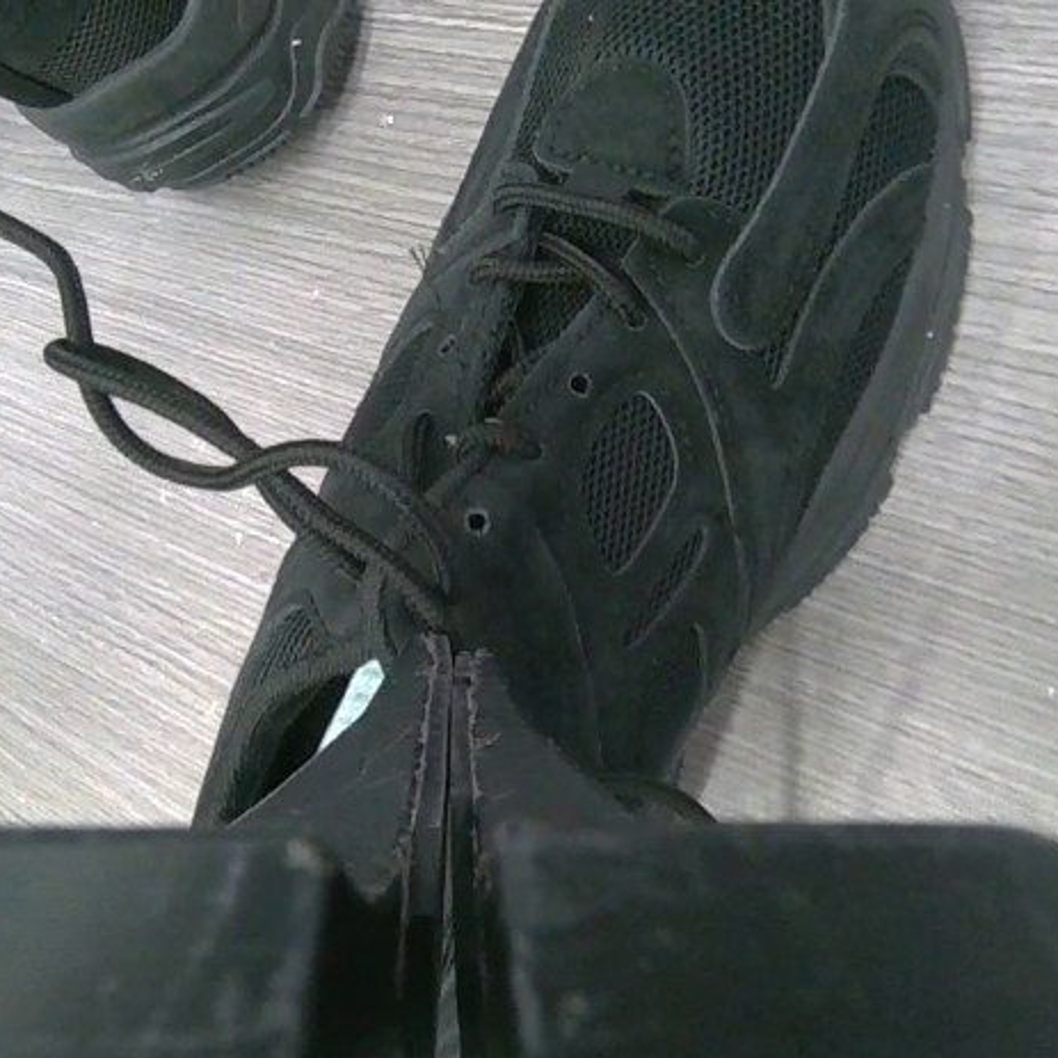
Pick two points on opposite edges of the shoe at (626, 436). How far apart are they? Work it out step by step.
Physical size ≈ 10.7 cm
Opposite edges: (395, 330), (854, 542)
Apparent size = √((854 - 395)² + (542 - 330)²) = 506 px
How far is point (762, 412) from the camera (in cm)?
17.7
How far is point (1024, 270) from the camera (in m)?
0.208
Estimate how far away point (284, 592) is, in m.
0.190
